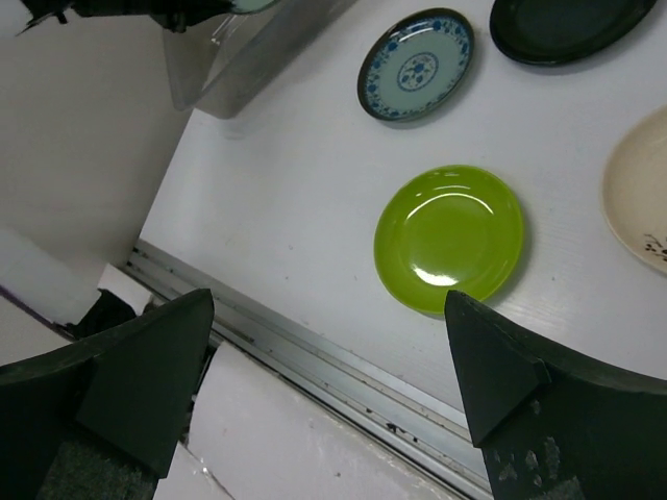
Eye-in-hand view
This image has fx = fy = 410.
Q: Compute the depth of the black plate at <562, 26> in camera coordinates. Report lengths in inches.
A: 15.7 in
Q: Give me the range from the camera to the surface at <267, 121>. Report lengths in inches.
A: 25.2 in
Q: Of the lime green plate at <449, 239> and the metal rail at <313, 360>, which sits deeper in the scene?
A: the metal rail
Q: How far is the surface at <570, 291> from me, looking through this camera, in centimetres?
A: 33.6 cm
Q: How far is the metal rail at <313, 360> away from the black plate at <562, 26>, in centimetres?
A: 43.4 cm
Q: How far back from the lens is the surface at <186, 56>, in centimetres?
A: 74.9 cm
